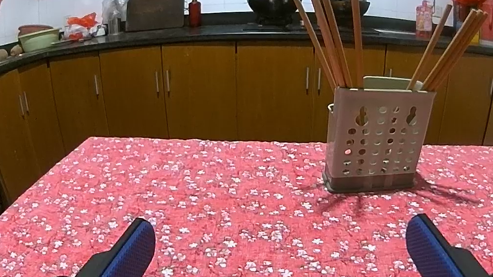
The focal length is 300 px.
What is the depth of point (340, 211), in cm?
35.8
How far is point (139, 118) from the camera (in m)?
1.524
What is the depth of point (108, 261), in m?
0.075
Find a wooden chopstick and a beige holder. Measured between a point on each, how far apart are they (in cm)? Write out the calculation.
Wooden chopstick: at (329, 73), depth ≈ 34.5 cm
Beige holder: at (378, 124), depth ≈ 36.3 cm
Gap across the image ≈ 8.7 cm
Depth gap = 36.3 − 34.5 = 1.8 cm
Distance = √(gap across the image² + depth gap²) = √(8.7² + 1.8²) = 8.9 cm
